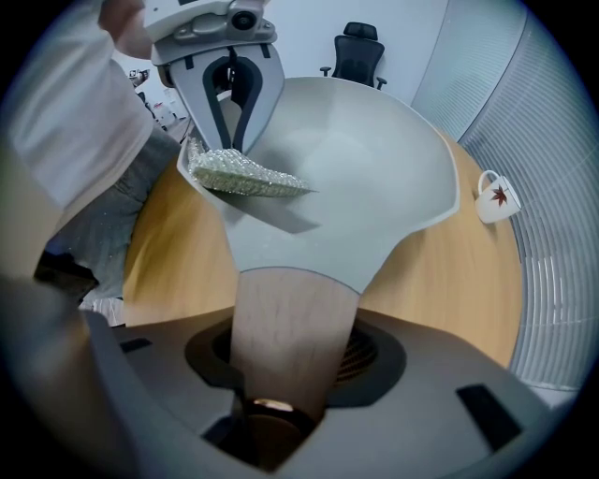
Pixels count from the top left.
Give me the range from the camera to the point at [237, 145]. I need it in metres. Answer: 0.098
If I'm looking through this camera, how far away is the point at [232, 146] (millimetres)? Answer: 100
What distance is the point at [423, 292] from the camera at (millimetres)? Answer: 140
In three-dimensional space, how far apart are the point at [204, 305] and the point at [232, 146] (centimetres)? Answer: 17.8
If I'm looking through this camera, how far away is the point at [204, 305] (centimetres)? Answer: 14.5
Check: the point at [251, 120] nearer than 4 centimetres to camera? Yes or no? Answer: no
